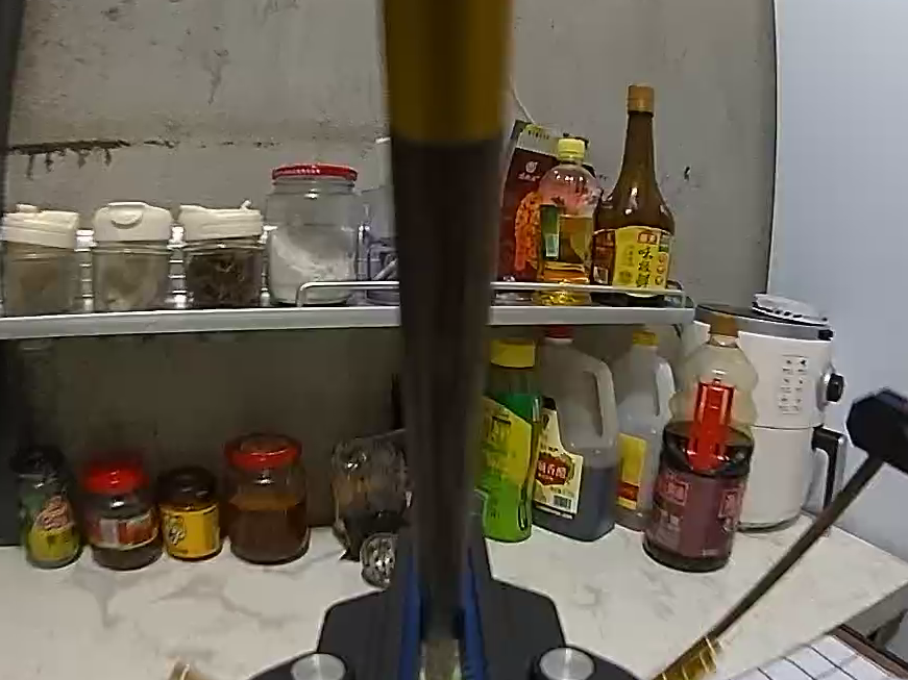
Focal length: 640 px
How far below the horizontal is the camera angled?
10 deg
